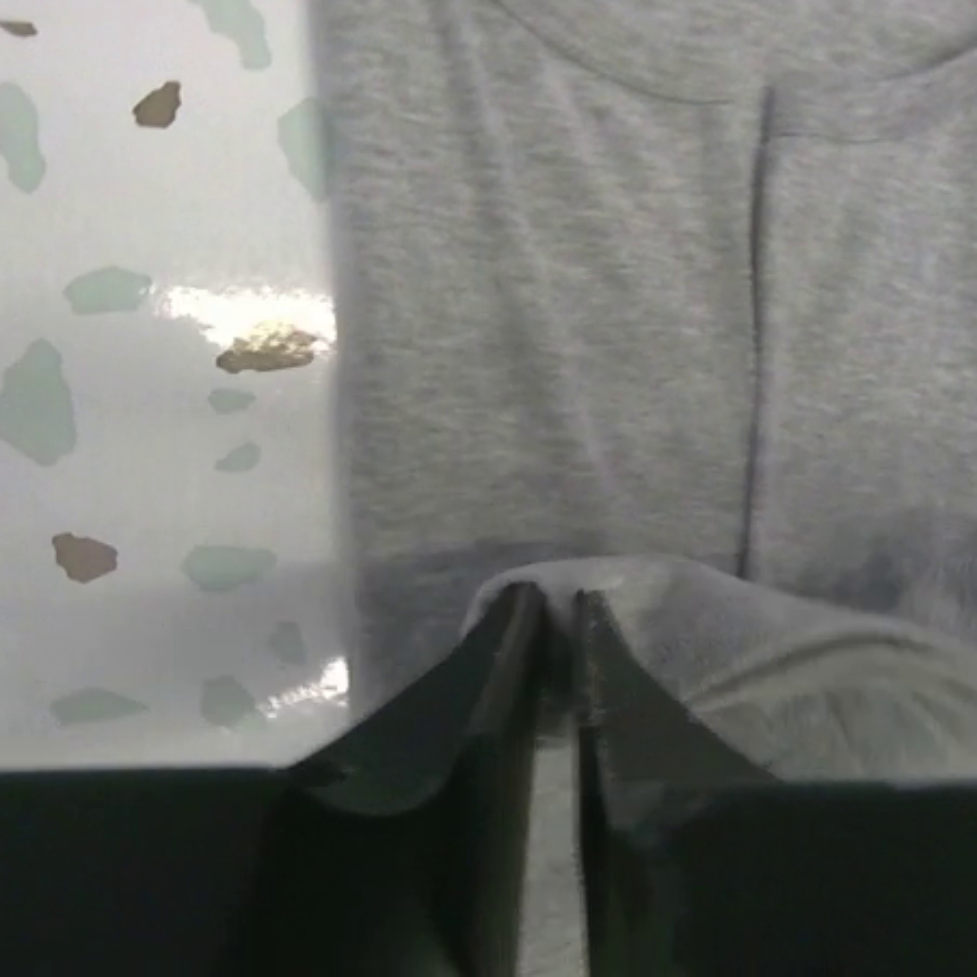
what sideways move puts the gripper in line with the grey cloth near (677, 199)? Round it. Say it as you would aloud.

Right three centimetres

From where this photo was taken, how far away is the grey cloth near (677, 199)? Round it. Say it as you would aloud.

Twenty-one centimetres

